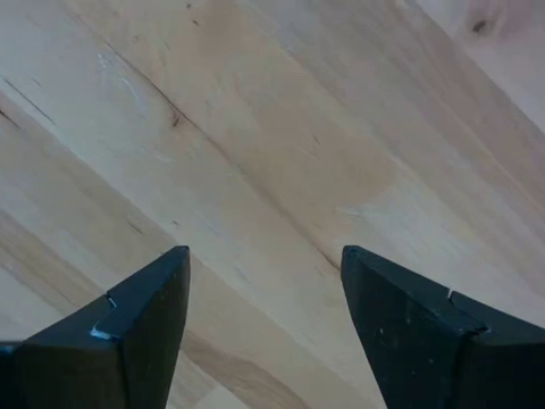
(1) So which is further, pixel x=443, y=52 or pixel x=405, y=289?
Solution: pixel x=443, y=52
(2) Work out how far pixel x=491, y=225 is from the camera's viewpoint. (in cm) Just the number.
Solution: 16.2
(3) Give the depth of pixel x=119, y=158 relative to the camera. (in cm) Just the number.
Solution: 15.4
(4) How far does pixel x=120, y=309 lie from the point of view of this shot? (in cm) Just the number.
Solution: 6.6
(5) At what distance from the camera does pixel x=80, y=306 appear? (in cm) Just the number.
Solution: 17.2
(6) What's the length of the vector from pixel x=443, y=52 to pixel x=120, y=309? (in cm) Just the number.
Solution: 14.4
